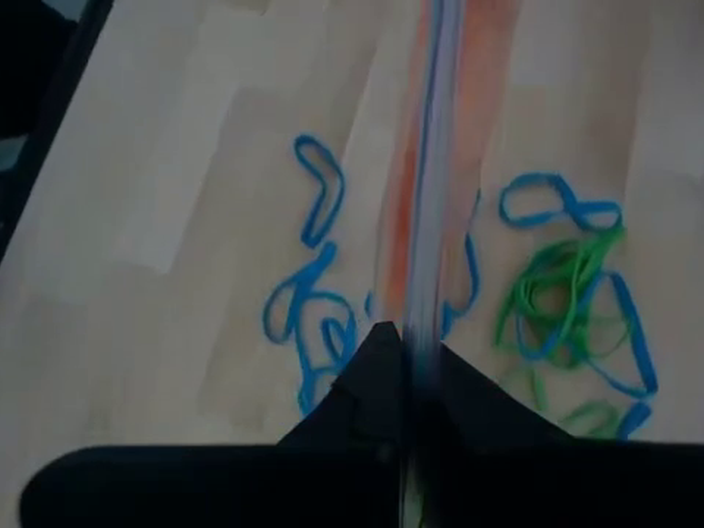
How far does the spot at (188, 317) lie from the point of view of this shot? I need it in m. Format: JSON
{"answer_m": 0.294}
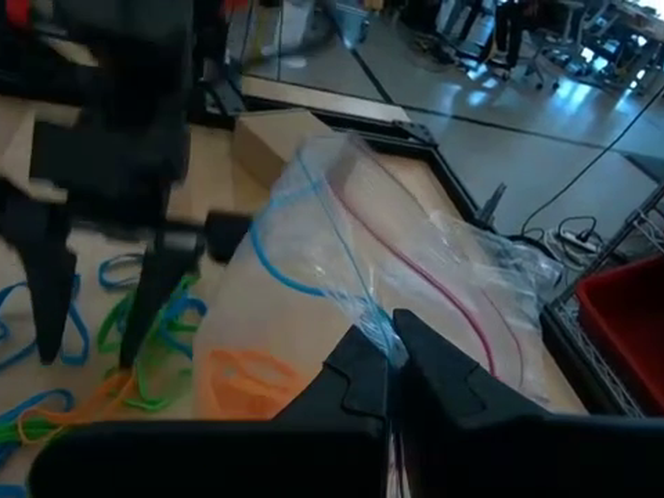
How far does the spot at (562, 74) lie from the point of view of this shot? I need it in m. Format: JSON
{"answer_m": 4.557}
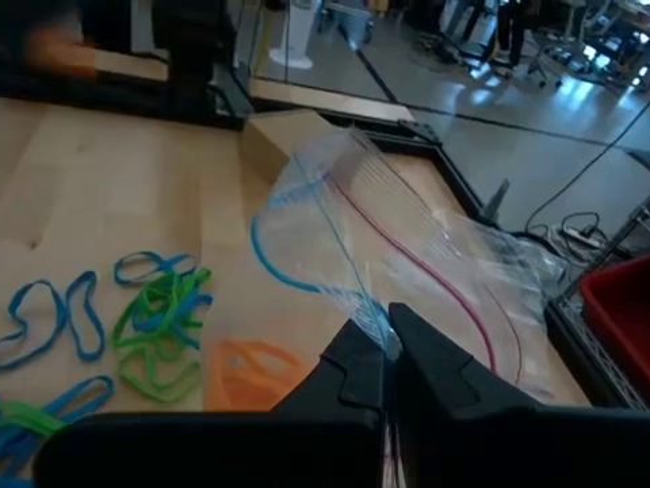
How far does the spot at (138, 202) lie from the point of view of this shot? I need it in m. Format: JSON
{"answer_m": 0.437}
